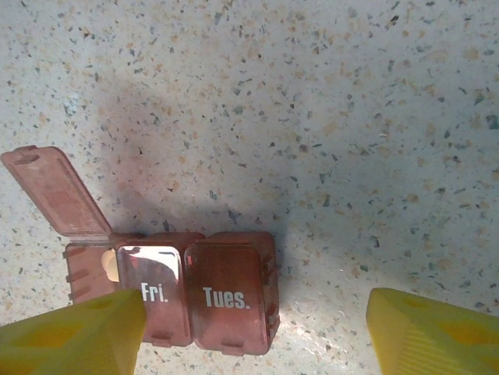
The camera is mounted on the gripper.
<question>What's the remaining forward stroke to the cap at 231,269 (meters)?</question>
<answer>About 0.011 meters.</answer>
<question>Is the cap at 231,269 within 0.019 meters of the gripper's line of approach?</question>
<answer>Yes.</answer>
